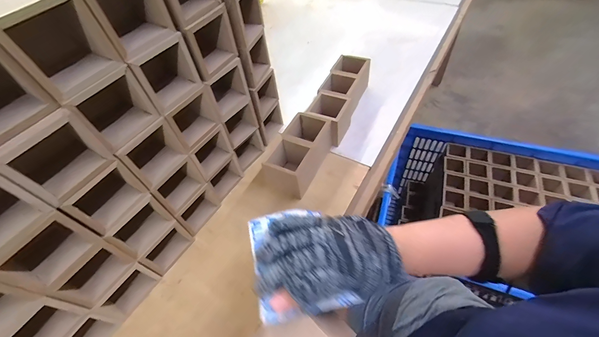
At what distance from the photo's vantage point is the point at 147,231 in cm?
34.0

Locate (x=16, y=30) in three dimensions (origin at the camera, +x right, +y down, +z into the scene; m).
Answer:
(-0.232, -0.113, 0.224)

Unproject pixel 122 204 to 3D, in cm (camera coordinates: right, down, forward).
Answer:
(-19.7, 4.0, 30.5)

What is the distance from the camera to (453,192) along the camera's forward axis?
78.8 cm

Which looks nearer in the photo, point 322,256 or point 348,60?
point 322,256

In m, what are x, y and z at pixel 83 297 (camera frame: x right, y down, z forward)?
(-0.226, 0.135, 0.286)

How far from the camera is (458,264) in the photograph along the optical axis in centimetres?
28.4

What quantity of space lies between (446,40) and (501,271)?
58.8cm

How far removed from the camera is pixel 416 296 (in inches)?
16.88

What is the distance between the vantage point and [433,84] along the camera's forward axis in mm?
1572

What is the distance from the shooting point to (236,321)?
32.5 cm

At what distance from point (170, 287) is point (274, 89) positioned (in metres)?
0.333

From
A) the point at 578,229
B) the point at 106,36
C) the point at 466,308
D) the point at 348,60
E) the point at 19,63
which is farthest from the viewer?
the point at 348,60

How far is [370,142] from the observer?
485 mm

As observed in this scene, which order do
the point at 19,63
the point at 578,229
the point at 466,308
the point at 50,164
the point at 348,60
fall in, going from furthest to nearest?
the point at 348,60 → the point at 466,308 → the point at 50,164 → the point at 578,229 → the point at 19,63

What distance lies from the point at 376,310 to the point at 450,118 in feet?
4.323

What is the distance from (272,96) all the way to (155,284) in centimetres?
33.2

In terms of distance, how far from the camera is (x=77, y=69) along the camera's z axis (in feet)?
0.776

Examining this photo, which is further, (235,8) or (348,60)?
(348,60)

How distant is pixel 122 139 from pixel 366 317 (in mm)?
427

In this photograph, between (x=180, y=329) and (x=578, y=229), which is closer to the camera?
(x=578, y=229)

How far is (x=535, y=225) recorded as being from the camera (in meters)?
0.281

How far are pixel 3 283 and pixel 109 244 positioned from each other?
80 millimetres
